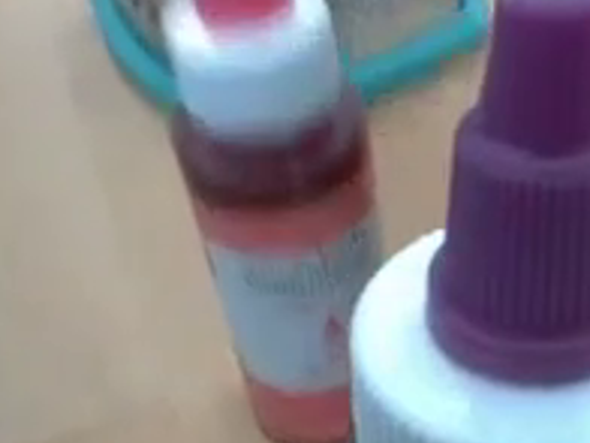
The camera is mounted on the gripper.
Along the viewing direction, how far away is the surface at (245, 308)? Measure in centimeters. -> Approximately 18.5 cm
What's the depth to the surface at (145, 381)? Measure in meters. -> Approximately 0.235 m
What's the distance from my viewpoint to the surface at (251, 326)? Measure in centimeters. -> Approximately 18.7 cm
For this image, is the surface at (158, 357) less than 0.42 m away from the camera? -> Yes
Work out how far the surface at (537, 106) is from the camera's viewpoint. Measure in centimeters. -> Approximately 5.2 cm
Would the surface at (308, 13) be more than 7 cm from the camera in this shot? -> Yes
